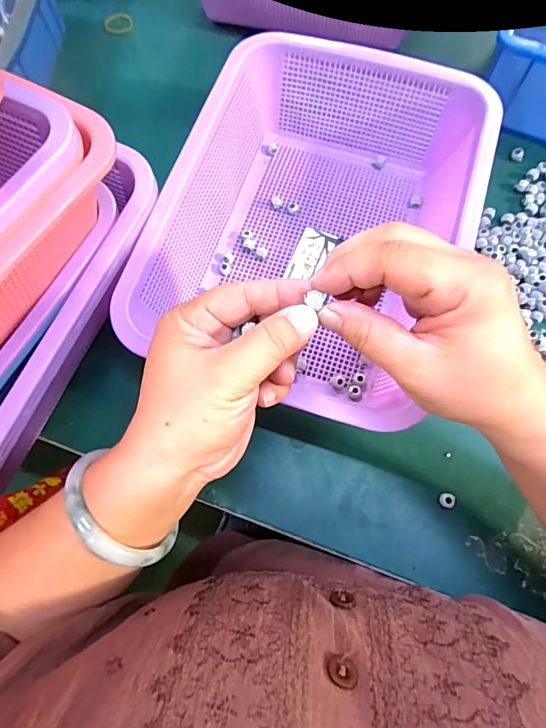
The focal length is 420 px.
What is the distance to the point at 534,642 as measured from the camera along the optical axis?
0.183 metres

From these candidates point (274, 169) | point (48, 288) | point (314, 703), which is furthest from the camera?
point (274, 169)

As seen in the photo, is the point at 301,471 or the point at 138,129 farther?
the point at 138,129

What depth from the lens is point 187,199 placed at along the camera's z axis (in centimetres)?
32.5

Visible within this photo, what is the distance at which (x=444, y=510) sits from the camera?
12.58 inches

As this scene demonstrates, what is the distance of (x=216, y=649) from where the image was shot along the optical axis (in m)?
0.173

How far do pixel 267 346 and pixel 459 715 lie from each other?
0.159 m

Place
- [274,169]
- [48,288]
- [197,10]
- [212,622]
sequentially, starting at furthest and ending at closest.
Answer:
[197,10] → [274,169] → [48,288] → [212,622]

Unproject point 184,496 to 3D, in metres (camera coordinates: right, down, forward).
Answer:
(-0.044, 0.067, 0.212)

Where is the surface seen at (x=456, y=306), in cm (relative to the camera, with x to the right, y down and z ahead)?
(7.6, -2.4, 17.5)

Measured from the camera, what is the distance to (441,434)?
0.333 metres

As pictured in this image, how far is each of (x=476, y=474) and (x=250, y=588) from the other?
204 millimetres

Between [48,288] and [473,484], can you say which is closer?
[48,288]

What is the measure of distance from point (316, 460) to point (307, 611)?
0.468 feet

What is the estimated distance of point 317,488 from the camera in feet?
1.063

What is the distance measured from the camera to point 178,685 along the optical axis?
0.523 ft

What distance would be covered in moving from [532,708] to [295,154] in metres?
0.425

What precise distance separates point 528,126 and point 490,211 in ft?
0.322

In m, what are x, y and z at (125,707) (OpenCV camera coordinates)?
(-0.053, 0.124, 0.152)

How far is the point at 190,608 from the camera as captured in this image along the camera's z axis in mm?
197

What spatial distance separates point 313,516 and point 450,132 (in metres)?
0.341

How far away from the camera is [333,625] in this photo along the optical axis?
189mm

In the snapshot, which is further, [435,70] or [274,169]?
[274,169]
